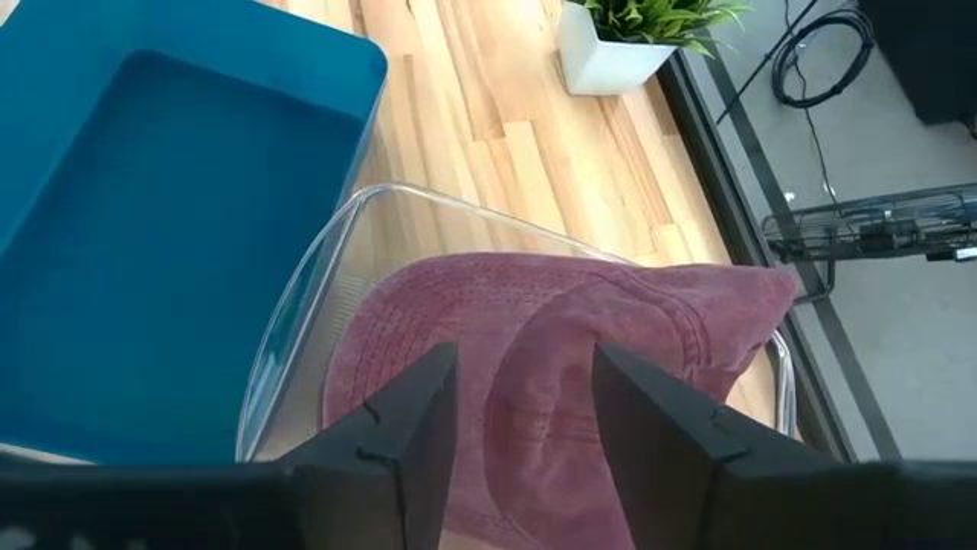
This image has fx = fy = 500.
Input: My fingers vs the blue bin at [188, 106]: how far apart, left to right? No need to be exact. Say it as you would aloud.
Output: left: two hundred eleven millimetres
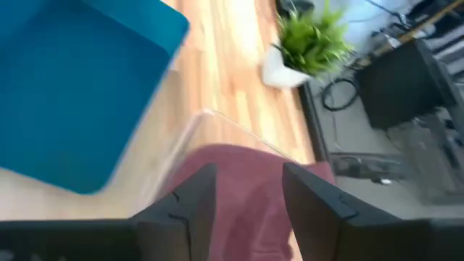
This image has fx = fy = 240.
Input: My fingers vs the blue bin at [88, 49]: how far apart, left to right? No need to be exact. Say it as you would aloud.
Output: left: two hundred millimetres
